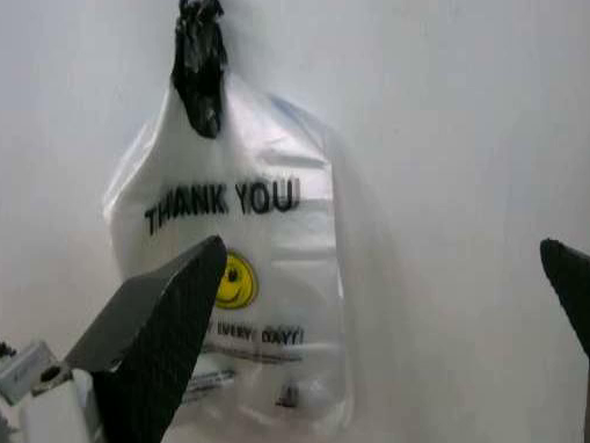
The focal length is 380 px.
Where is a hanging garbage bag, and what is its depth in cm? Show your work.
Location: (248, 276)
Endpoints: (106, 217), (332, 196)
Span in pixels = √((332 − 106)² + (217 − 196)²) = 227 px
True span ≈ 26.7 cm
Distance from the camera = focal length × true span ÷ span in pixels = 380 × 26.7 ÷ 227 = 44.7 cm
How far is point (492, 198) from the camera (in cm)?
50.0
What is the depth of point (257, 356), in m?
0.512
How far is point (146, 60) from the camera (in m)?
0.494
